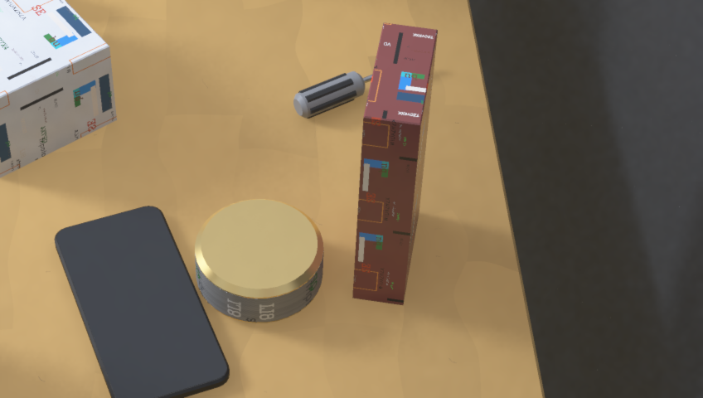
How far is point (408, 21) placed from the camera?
129.2 centimetres

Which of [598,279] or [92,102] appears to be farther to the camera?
[598,279]

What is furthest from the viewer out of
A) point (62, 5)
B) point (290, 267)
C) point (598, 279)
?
point (598, 279)

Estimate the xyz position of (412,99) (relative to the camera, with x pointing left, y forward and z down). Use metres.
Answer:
(-0.036, 0.989, -0.060)

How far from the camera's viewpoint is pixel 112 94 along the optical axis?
3.895 feet

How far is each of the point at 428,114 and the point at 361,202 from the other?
0.079 metres

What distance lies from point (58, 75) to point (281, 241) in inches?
7.78

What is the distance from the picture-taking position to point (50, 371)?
3.474 feet

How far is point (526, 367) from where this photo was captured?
1.075 m

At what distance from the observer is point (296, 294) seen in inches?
42.39

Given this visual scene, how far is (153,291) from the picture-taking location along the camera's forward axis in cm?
109.5

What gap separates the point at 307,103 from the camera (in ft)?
3.946

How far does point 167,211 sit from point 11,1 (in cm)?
19.0

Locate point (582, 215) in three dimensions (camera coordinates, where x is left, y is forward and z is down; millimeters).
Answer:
(-199, 1427, 14)

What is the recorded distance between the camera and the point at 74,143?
119.2 centimetres

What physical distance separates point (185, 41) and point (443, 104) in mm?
205

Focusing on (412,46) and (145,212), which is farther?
(145,212)
